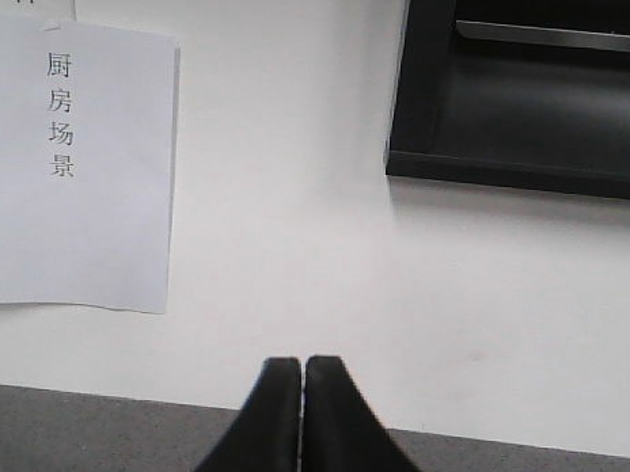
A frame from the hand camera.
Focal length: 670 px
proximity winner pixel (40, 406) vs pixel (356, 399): Pixel (356, 399)
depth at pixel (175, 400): 76 centimetres
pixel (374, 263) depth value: 69 centimetres
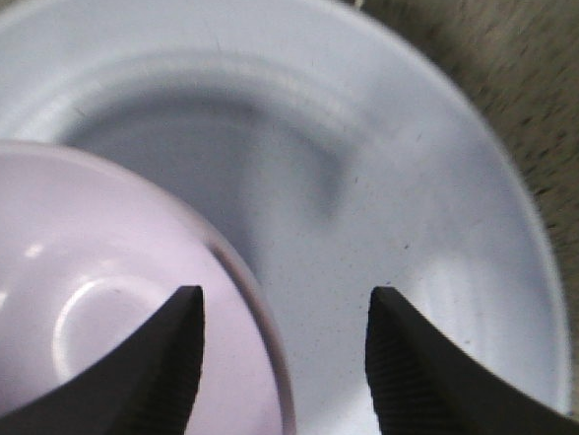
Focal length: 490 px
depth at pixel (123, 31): 15 centimetres
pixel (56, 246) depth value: 16 centimetres
